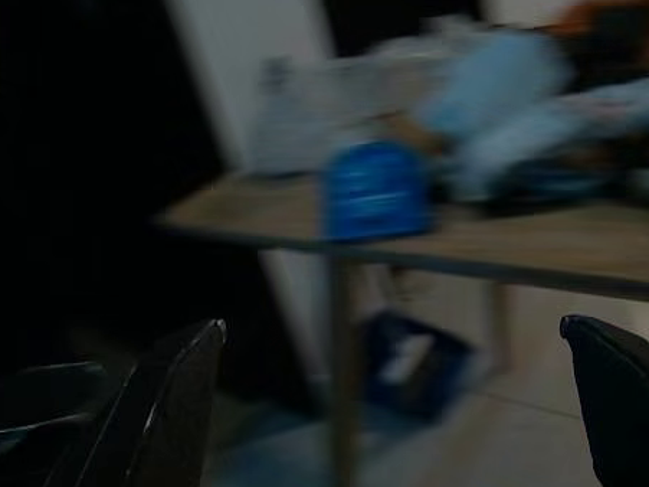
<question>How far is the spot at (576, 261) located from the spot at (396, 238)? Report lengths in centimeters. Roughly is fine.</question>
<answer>14</answer>
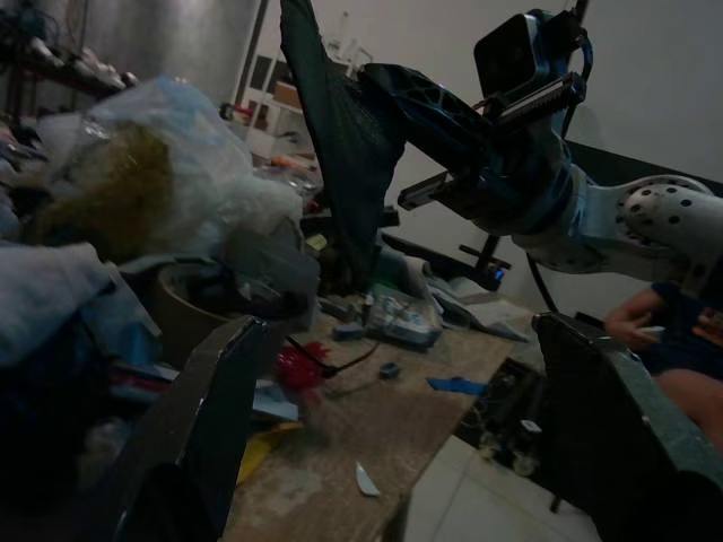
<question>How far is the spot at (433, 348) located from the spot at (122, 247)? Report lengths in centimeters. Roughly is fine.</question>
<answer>28</answer>
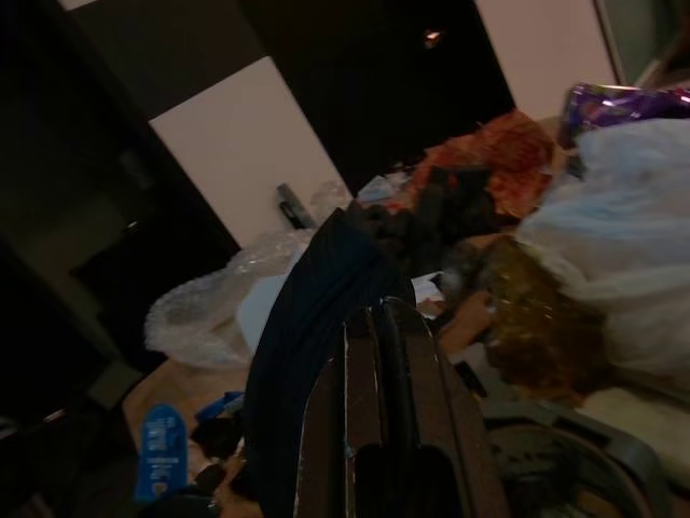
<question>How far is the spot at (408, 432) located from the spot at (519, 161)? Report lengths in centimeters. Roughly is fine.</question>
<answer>48</answer>
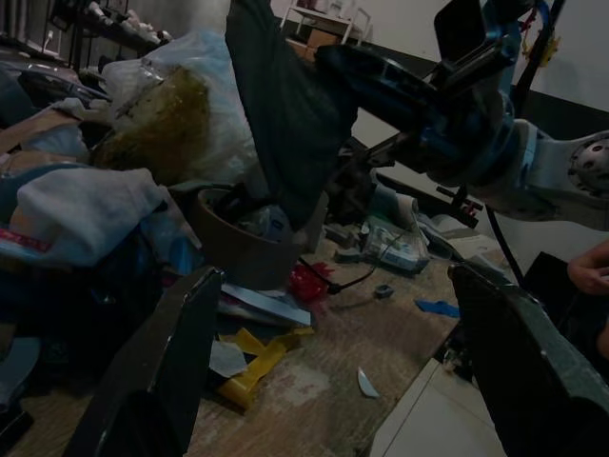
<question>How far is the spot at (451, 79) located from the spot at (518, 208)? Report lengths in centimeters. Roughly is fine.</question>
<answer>11</answer>
